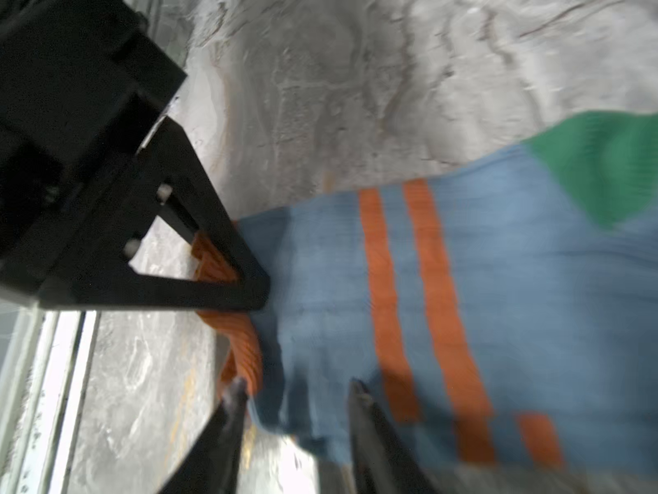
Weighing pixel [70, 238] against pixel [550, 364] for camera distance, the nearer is pixel [70, 238].
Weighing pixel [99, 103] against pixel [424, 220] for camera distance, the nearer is pixel [99, 103].
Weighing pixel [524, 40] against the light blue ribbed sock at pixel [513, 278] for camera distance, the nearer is the light blue ribbed sock at pixel [513, 278].
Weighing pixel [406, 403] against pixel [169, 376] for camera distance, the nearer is pixel [406, 403].
